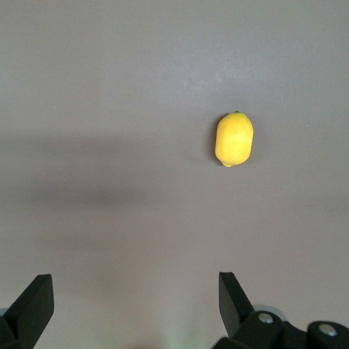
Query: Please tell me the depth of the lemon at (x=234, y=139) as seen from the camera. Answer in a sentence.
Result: From the lens, the lemon at (x=234, y=139) is about 44.2 centimeters away.
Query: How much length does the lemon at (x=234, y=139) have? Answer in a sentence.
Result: The actual length of the lemon at (x=234, y=139) is close to 8.8 centimeters.
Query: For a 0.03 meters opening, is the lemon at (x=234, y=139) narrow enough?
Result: no
